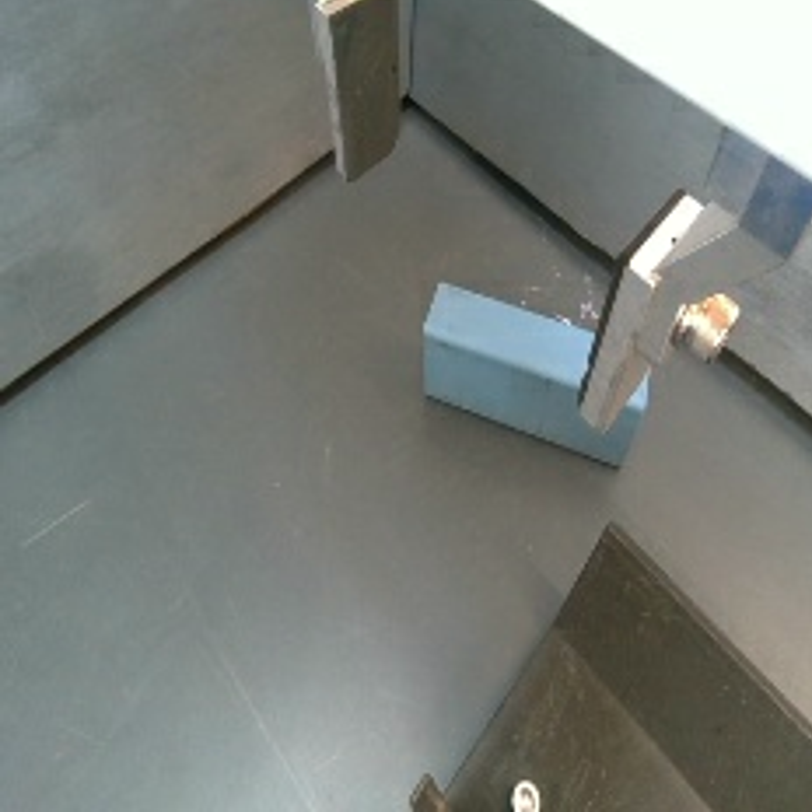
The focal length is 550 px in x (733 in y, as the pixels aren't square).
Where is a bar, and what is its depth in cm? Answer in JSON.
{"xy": [530, 365], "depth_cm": 24.0}
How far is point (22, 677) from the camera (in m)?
0.218
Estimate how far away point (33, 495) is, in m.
0.254
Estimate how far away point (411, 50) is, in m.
0.387
